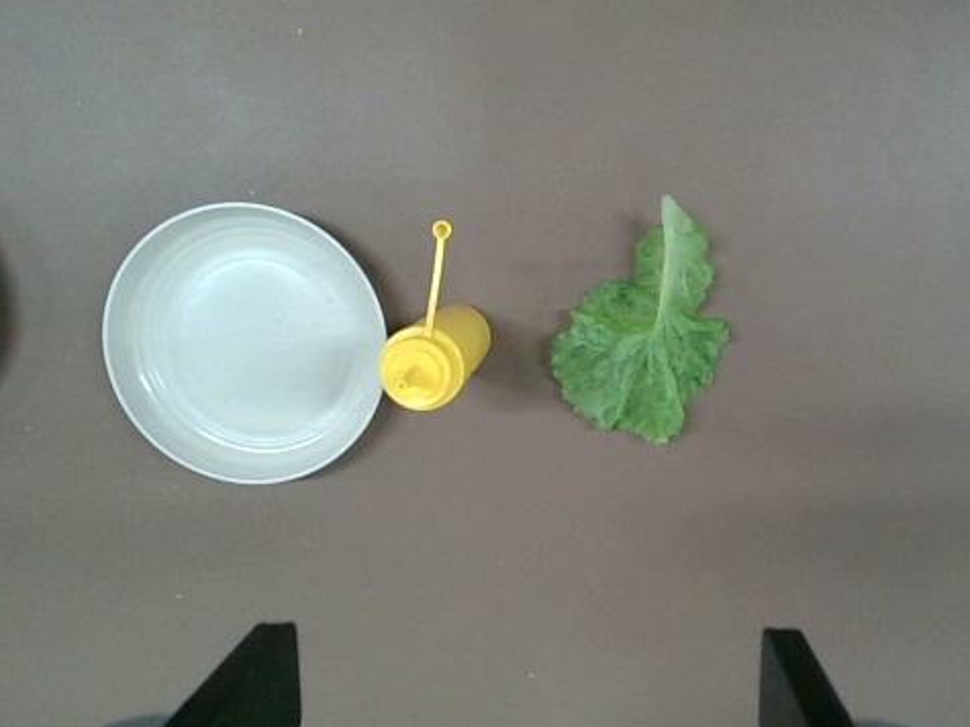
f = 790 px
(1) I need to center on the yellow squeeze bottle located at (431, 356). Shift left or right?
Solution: left
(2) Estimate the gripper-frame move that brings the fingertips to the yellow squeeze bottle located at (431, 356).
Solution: left: 7.1 centimetres / up: 3.1 centimetres / forward: 26.5 centimetres
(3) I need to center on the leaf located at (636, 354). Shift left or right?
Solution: right
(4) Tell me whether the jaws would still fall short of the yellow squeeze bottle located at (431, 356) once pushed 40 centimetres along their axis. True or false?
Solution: false
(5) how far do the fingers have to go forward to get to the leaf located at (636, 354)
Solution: 39.6 centimetres
